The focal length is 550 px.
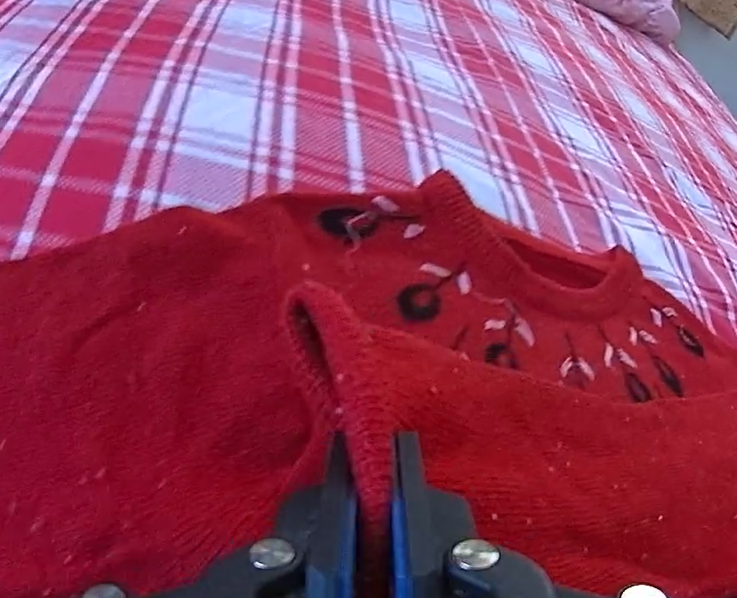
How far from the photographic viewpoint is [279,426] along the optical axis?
19.0cm

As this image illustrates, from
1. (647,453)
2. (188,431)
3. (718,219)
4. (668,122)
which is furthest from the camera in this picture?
(668,122)

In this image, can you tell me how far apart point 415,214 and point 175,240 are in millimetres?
127

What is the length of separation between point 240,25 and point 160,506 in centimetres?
37.2

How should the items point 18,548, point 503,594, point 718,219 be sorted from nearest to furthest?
point 503,594
point 18,548
point 718,219

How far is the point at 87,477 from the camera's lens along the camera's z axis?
0.503 ft

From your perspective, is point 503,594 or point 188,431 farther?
point 188,431

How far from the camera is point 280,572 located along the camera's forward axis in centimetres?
7.4

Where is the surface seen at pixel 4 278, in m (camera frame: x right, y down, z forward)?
(-0.152, -0.009, 0.191)

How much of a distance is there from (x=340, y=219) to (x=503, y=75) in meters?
0.342

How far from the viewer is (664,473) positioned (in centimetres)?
20.6

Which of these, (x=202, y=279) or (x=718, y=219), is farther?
(x=718, y=219)

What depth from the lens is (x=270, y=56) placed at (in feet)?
1.197

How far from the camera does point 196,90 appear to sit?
1.014ft

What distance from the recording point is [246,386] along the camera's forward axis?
19.6 cm

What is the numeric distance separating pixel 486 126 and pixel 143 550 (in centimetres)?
38.0

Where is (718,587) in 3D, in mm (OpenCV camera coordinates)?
(171, 140, 196)

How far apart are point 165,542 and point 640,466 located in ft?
0.617

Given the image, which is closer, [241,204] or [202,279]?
[202,279]

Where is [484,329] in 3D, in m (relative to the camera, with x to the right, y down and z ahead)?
(0.057, 0.015, 0.261)

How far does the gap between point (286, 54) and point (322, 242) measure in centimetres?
19.9

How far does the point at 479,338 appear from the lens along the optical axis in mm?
255

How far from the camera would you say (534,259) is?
12.10 inches
